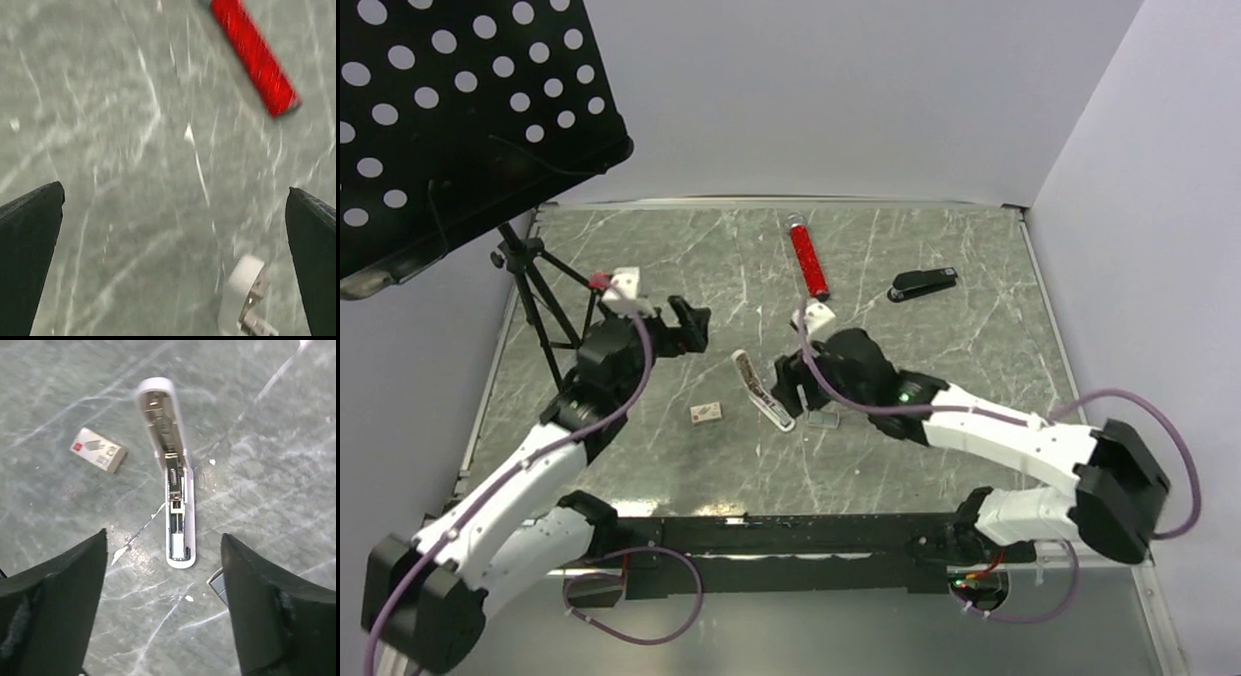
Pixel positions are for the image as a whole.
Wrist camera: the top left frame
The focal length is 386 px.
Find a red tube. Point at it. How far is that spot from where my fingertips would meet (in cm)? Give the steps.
Where the fingertips would meet: at (172, 194), depth: about 14.9 cm
Red tube: at (253, 53), depth: about 48.0 cm
Forward = object depth - fingertip depth = 48.0 - 14.9 = 33.1 cm
Right of the fingertips: about 8.8 cm
Down from the fingertips: about -13.7 cm
Total distance = sqrt(forward^2 + right^2 + down^2) = sqrt(33.1^2 + 8.8^2 + (-13.7)^2) = 36.9 cm
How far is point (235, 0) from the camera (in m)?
0.502
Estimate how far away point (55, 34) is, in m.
0.434
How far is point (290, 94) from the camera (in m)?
0.458
